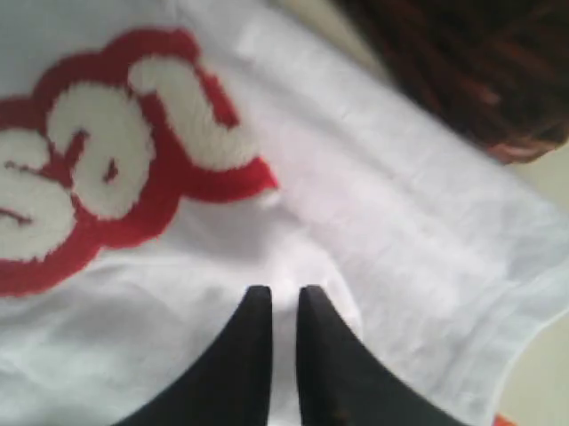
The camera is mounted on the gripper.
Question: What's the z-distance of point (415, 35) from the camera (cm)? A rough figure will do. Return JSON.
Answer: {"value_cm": 18}

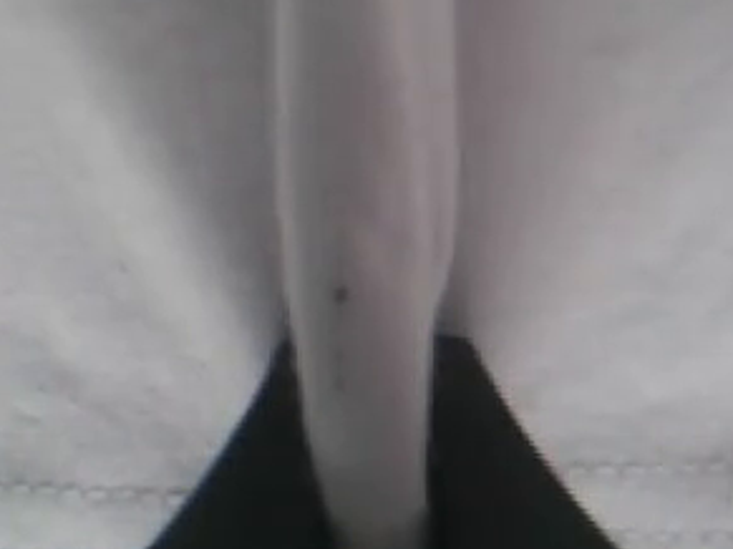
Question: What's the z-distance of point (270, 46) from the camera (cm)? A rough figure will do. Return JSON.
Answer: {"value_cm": 11}

